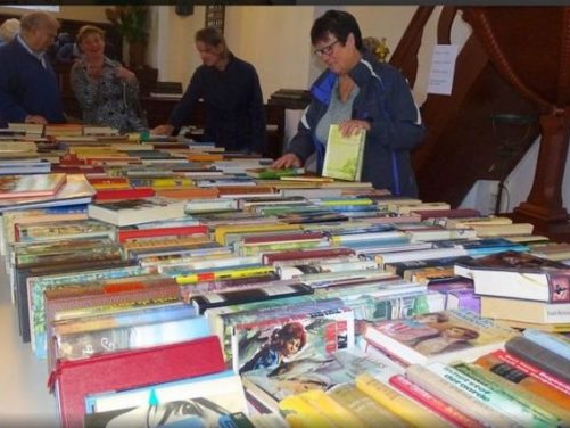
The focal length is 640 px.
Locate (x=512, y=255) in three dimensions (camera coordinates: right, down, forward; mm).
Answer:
(509, 93, 1420)

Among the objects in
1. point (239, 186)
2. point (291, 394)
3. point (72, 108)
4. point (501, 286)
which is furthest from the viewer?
point (72, 108)

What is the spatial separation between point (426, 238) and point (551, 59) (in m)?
1.66

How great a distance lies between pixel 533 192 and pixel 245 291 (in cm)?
237

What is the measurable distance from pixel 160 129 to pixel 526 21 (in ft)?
6.80

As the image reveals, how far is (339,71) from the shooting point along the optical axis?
95.9 inches

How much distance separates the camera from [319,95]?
265 centimetres

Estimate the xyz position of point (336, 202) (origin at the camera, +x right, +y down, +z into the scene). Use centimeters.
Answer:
(16, -4, 197)

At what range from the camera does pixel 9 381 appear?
1048 mm

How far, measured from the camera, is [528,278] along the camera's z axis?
1.12 metres

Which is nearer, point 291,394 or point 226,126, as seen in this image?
point 291,394

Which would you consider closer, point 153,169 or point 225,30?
point 153,169

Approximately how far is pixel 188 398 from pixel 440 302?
561mm

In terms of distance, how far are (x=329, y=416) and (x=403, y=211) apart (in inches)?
45.5

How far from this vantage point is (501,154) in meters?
3.75

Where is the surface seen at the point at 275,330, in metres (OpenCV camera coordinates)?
(-0.01, 0.18, 1.00)

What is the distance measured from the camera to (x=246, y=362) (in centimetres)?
98

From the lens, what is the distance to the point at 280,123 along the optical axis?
5.39 meters

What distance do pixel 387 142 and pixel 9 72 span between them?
250 centimetres

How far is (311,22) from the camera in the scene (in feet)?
16.8

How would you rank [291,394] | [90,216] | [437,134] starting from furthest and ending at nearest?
[437,134], [90,216], [291,394]

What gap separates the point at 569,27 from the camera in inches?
106

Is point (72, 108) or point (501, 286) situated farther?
point (72, 108)
